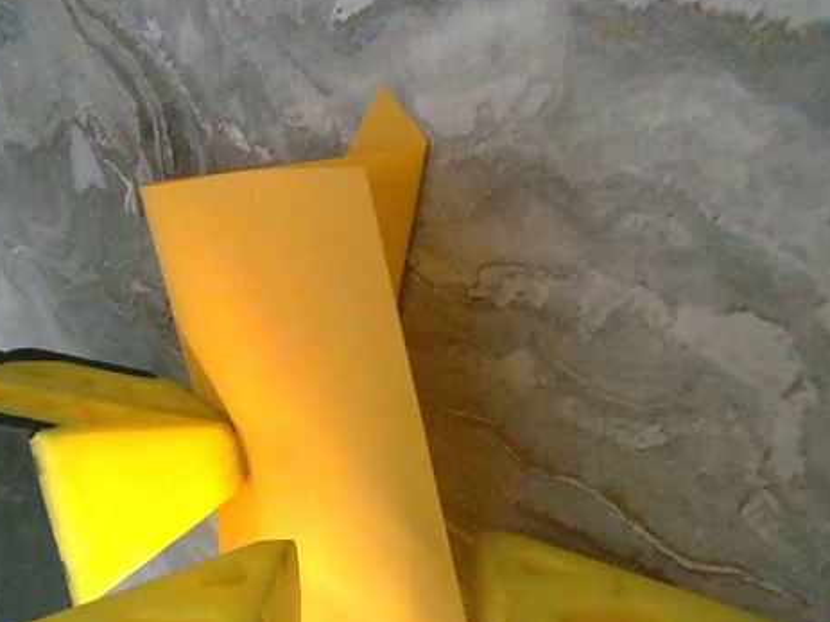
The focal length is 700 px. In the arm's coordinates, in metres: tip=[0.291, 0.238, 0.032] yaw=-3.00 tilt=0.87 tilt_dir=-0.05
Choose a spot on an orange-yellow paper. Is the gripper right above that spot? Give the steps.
Orange-yellow paper: pixel (278, 259)
Spot straight below the gripper: (442, 536)
Offset right in the picture ≈ -0.033 m
Offset up in the picture ≈ 0.035 m
Picture right, in the arm's axes = (cos(yaw), sin(yaw)) = (cos(-3.00), sin(-3.00)) = (-0.990, -0.141)
Picture up, in the arm's axes = (-sin(yaw), cos(yaw)) = (0.141, -0.990)
Move = offset right × picture right + offset up × picture up = -0.033 × (-0.990, -0.141) + 0.035 × (0.141, -0.990) = (0.038, -0.030) m
New position = tip + move = (0.291, 0.238) + (0.038, -0.030) = (0.329, 0.208) m
Distance to move = √(0.038² + (-0.030)²) = 0.048 m
Lined up (within 0.02 m)? 0.048 ≥ 0.02, so no
